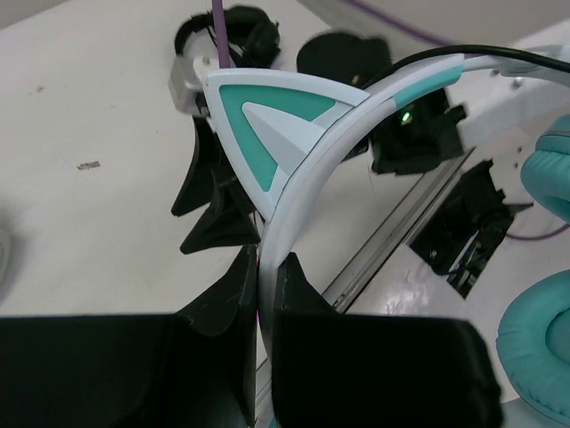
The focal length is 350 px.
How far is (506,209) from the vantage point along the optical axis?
0.457m

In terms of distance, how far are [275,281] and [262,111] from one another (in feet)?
0.176

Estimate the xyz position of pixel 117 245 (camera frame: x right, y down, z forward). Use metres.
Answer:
(-0.235, 0.040, 0.486)

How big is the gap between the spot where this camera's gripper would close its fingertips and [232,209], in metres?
0.153

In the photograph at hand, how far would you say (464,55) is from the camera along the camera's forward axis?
0.352 ft

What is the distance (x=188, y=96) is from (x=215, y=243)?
15.0 cm

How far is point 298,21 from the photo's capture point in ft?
2.388

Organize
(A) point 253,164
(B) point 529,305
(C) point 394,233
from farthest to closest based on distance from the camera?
(C) point 394,233
(B) point 529,305
(A) point 253,164

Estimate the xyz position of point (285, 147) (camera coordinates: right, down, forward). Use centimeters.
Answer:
(0.0, -2.3, 11.4)

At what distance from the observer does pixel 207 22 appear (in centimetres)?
63.2

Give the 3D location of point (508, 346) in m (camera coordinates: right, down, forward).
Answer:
(0.106, 0.061, 0.164)

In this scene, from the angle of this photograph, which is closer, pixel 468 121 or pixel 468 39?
pixel 468 121

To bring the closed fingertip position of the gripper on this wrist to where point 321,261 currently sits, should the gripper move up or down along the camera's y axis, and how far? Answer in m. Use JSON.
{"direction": "down", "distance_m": 0.051}

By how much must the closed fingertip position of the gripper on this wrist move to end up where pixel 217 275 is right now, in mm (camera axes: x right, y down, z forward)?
(-89, 65, 346)

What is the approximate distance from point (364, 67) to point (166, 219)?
371 mm

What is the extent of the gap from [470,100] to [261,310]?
0.844ft

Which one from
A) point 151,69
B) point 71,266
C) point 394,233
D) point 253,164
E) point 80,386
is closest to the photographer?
point 80,386

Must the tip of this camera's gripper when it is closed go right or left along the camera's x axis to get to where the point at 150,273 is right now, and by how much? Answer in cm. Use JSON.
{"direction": "left", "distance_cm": 18.0}

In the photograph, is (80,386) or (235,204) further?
(235,204)

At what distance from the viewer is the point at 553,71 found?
0.112m

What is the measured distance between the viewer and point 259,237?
0.342 metres

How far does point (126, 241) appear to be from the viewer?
1.610 ft

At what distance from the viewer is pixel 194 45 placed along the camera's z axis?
0.646 metres

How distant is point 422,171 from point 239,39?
48.0 centimetres

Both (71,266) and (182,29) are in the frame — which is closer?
(71,266)

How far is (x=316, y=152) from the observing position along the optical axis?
113mm

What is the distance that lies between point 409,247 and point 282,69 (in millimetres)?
403
